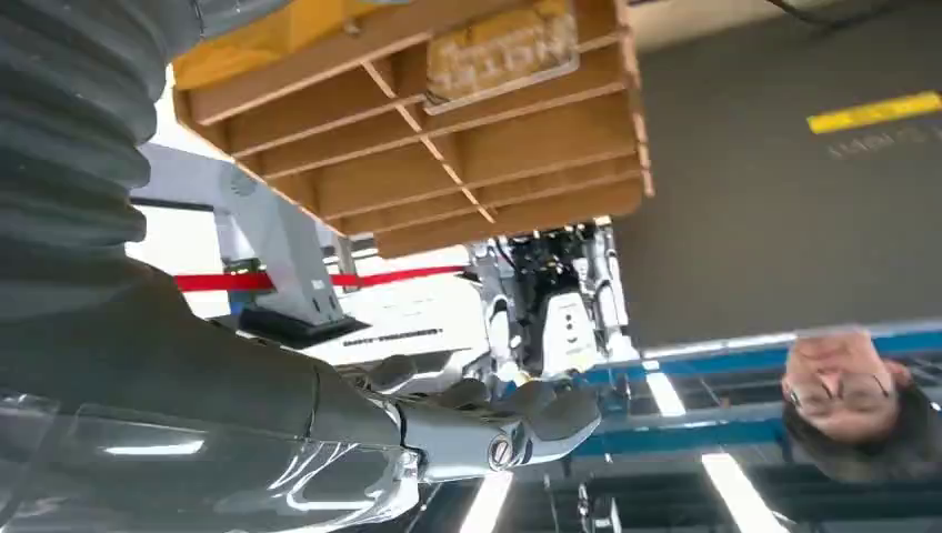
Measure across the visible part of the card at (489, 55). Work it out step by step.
Real span ≈ 5.5 cm
Endpoints: (425, 75), (577, 28)
Span in pixels = √((577 - 425)² + (75 - 28)²) = 159 px
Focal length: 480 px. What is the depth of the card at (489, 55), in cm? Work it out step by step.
Distance = focal length · real span / span in pixels = 480 · 5.5 / 159 = 16.6 cm
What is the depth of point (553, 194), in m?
0.307
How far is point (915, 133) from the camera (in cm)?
29.3
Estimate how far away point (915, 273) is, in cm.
26.7
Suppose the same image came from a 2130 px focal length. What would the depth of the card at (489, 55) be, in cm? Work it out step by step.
Distance = focal length · real span / span in pixels = 2130 · 5.5 / 159 = 73.7 cm
